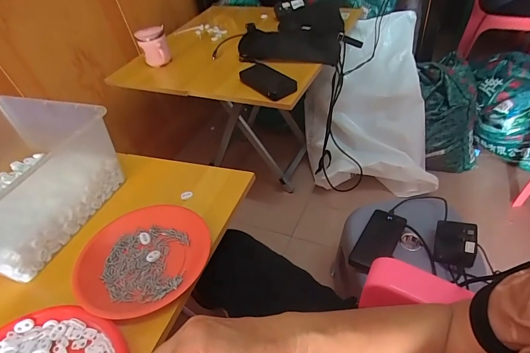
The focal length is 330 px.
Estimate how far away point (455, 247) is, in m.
0.638
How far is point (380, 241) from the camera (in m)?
0.698
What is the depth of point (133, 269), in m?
0.479
